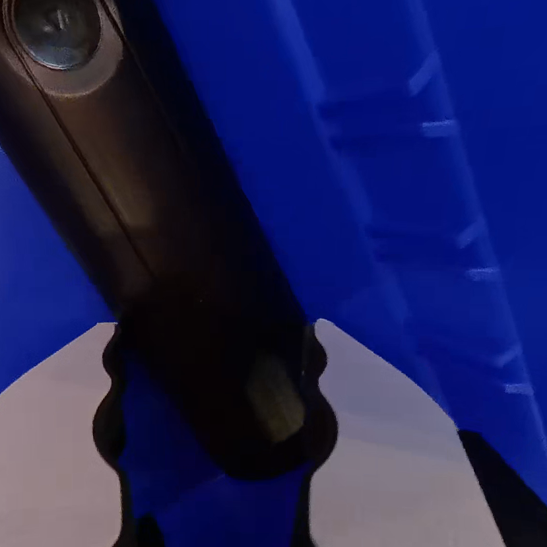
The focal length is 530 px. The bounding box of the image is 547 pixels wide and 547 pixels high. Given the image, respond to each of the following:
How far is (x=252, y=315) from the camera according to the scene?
0.130 meters

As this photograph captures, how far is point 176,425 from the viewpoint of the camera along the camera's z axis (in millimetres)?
152

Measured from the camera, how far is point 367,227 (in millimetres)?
104

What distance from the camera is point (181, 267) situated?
12.0cm

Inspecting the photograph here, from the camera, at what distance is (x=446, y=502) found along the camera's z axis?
2.99 inches

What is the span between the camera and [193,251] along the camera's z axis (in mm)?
120

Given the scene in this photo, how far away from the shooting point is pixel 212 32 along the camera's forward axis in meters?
0.109

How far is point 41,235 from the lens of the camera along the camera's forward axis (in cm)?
13.1

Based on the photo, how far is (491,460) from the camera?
8.5 cm
